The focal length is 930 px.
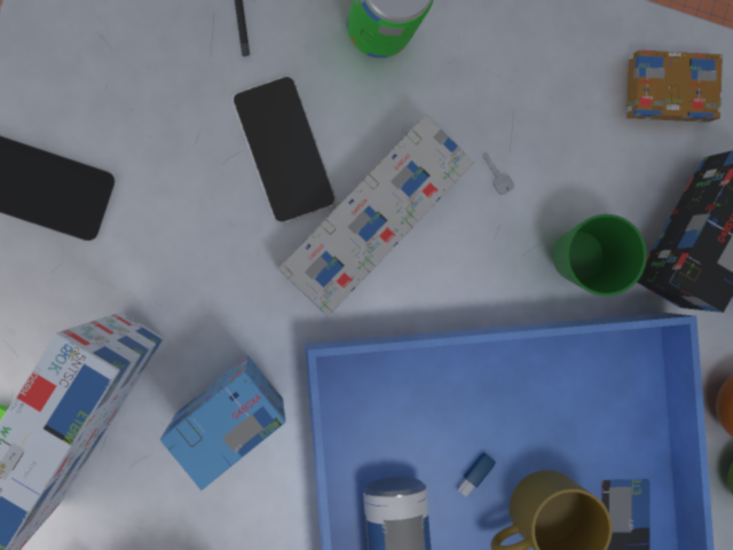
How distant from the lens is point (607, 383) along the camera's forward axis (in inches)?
40.66

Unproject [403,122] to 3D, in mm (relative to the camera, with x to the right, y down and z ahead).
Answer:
(40, -165, 1008)

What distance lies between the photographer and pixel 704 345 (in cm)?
104.7

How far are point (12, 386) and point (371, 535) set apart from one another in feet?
1.335

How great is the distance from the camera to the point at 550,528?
1.023 m

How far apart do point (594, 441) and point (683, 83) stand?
0.399 metres

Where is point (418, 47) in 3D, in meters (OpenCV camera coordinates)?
(0.056, -0.246, 1.009)

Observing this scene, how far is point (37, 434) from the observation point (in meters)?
0.671

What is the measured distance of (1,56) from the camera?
0.962 m

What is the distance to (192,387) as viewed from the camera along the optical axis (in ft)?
3.239

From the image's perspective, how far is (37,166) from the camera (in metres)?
0.959

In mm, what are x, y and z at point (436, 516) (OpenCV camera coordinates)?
(76, 261, 1014)

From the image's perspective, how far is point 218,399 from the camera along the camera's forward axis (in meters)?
0.836

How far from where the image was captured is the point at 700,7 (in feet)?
6.247

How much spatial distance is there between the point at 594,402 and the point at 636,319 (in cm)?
10.9

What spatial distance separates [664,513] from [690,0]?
1228 mm

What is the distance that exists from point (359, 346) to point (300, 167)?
204 mm

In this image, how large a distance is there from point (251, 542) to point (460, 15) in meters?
0.612
